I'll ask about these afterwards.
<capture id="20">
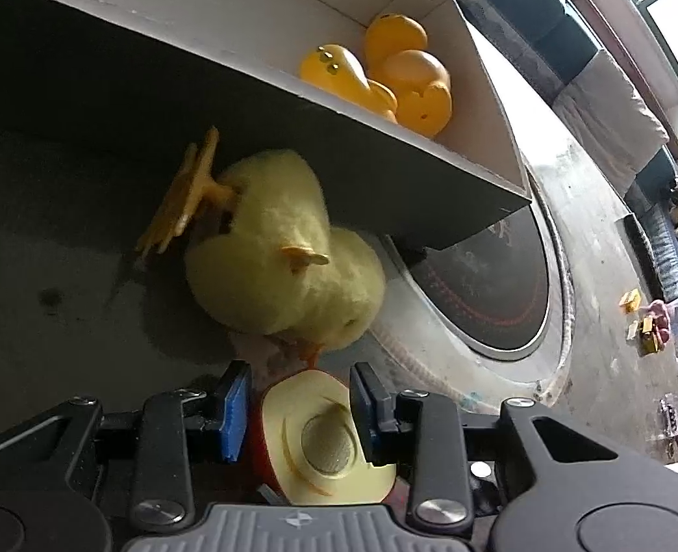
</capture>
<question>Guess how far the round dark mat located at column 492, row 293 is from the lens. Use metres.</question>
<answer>0.329m</answer>
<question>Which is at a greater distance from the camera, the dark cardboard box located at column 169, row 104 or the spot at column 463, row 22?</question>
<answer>The spot at column 463, row 22</answer>
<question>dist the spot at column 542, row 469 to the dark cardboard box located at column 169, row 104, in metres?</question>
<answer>0.145m</answer>
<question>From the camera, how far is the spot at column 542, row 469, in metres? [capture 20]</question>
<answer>0.071m</answer>
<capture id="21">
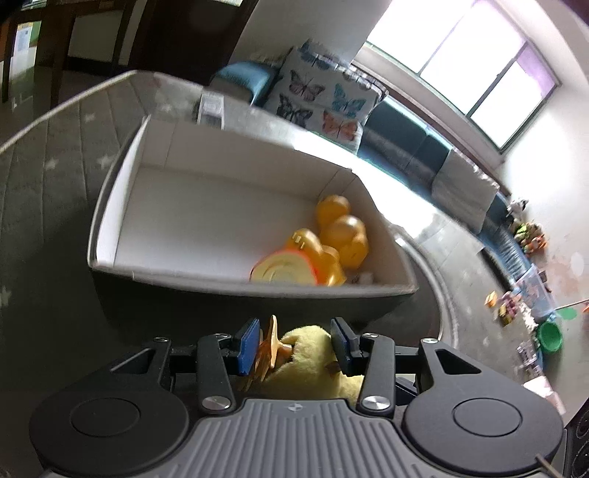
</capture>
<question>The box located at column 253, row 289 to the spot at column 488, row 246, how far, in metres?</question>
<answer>2.317m</answer>
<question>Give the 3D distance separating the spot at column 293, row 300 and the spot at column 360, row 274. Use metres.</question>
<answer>0.139m</answer>
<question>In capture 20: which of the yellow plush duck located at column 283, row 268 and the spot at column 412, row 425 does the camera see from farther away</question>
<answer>The yellow plush duck located at column 283, row 268</answer>
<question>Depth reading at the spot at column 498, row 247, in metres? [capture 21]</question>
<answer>1.948m</answer>
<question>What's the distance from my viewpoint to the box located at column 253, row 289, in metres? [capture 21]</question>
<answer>0.170m</answer>
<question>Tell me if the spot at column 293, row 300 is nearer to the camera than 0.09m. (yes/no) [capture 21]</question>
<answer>No</answer>
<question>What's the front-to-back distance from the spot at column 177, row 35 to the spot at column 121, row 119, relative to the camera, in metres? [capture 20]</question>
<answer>0.026m</answer>
